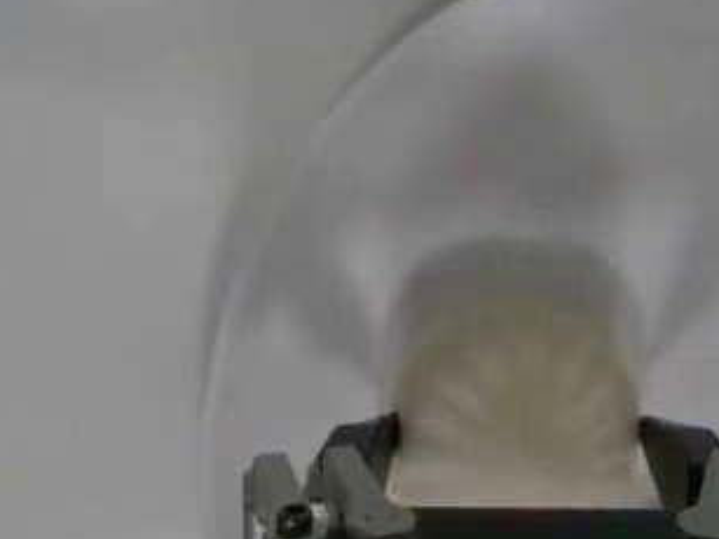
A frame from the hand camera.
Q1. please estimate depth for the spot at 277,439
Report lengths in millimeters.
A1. 246 mm

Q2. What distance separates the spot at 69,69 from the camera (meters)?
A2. 0.256 m

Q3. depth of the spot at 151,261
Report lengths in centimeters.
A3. 25.8 cm

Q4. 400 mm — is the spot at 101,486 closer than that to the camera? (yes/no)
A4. yes

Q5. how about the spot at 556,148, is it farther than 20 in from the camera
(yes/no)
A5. no

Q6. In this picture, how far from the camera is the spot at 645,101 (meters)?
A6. 0.236 m

